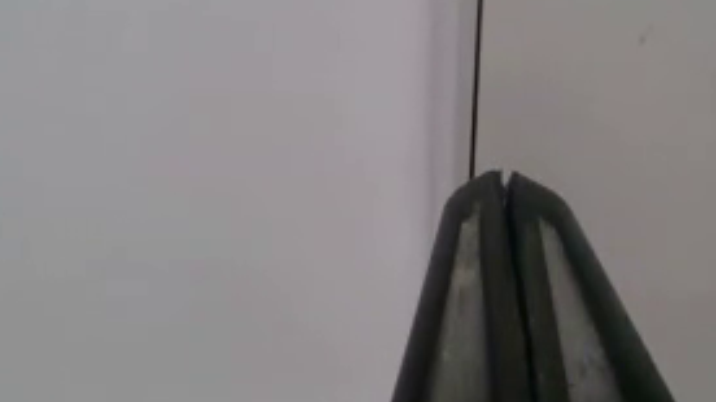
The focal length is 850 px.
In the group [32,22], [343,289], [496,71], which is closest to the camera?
[496,71]

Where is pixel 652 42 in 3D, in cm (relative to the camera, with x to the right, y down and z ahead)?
(14.0, -7.6, 39.5)

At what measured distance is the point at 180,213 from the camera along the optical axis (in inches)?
30.82

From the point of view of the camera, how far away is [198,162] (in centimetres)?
75.0

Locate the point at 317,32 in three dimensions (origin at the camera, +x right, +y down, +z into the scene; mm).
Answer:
(-31, -133, 680)

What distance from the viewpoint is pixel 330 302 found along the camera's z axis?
33.10 inches

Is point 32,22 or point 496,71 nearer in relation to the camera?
point 496,71

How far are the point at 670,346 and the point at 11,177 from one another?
567mm

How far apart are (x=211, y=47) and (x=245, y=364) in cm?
35.9

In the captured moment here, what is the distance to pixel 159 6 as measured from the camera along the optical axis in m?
0.67

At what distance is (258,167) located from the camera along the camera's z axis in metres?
0.75

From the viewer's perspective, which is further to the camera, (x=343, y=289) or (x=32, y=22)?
(x=343, y=289)

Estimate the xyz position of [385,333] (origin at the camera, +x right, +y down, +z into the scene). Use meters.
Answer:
(0.028, 0.137, 0.864)

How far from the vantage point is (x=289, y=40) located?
2.243 feet

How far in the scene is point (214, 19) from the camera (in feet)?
2.22

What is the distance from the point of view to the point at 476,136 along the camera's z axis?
422mm

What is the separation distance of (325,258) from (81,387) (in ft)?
1.05

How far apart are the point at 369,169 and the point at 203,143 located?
0.14 m

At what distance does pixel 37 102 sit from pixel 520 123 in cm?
45.9

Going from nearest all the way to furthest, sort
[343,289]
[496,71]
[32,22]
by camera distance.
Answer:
[496,71] < [32,22] < [343,289]

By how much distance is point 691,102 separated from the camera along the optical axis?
0.41 metres

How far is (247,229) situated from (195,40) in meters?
0.19
